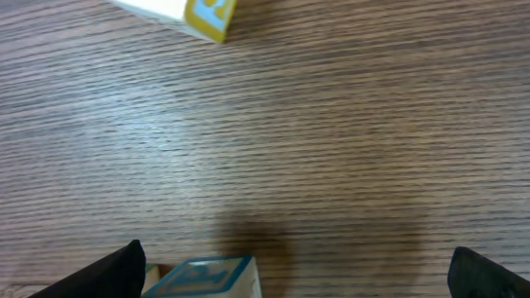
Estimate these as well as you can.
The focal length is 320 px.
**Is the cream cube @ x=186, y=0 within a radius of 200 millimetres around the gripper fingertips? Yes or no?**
yes

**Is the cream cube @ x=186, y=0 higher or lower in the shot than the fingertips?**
higher

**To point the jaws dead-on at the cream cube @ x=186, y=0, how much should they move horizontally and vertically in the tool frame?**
left 31 millimetres, up 72 millimetres

